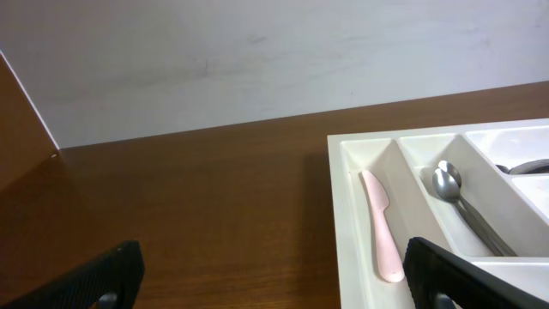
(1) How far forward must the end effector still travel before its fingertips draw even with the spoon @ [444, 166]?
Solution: Approximately 242mm.
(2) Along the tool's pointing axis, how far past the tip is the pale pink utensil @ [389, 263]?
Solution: Approximately 128mm.
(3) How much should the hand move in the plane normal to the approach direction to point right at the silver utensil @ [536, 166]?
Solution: 318mm right, 88mm down.
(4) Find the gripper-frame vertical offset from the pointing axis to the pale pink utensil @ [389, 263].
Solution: 143mm down.
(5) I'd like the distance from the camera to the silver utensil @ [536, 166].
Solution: Approximately 335mm.
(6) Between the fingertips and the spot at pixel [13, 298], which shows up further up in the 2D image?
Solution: The fingertips.
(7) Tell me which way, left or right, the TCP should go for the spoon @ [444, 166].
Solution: Right.
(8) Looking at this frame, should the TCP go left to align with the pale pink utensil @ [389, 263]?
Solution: No.
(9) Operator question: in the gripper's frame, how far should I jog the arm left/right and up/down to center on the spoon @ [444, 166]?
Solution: 217mm right, 96mm down.
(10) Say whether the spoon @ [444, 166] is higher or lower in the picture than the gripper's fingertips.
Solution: Higher.
